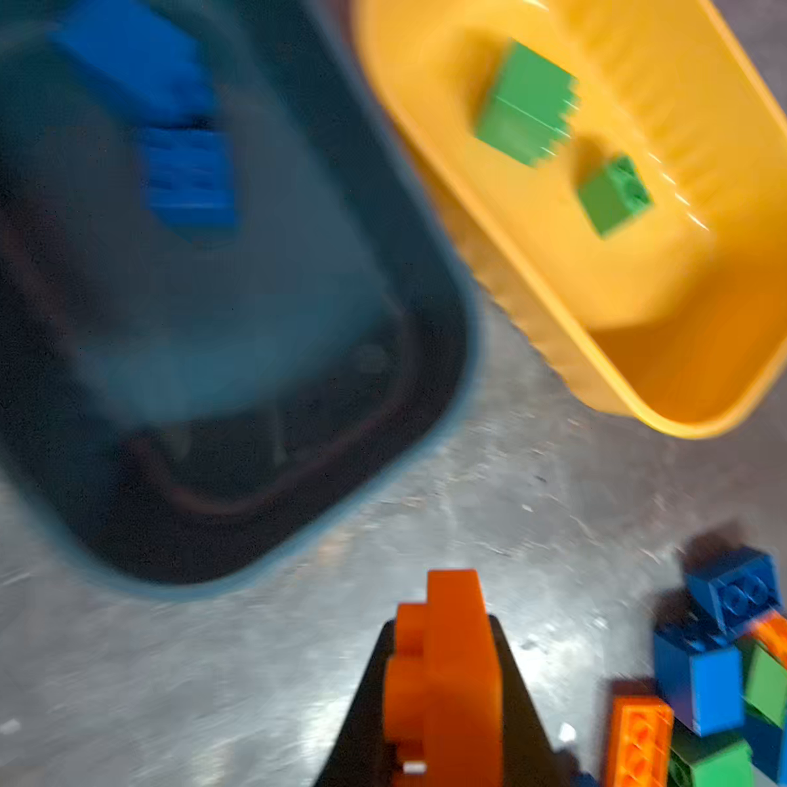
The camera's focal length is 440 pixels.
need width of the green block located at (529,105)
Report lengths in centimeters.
About 4.3 centimeters

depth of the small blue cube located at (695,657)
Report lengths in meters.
About 0.241 meters

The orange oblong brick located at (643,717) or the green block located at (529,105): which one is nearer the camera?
The green block

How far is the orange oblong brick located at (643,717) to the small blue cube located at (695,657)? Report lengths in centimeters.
About 4.9 centimeters

